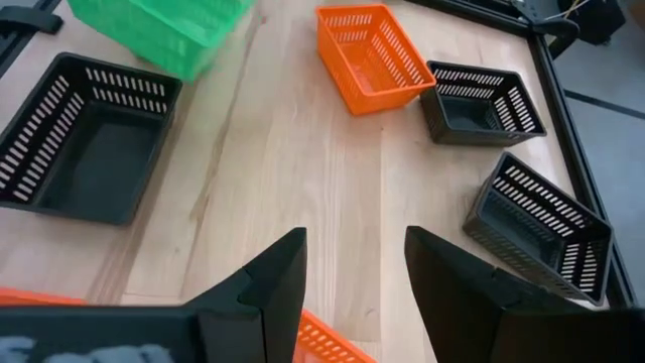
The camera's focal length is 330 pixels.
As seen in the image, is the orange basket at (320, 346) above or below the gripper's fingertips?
below
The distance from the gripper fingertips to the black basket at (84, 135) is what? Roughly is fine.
34 cm
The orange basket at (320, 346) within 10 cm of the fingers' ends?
no
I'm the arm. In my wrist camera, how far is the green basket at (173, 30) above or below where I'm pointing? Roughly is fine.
up: 8 cm
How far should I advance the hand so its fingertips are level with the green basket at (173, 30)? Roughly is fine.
24 cm
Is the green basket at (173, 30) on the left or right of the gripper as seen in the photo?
left
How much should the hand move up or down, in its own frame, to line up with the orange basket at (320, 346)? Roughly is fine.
down: 17 cm
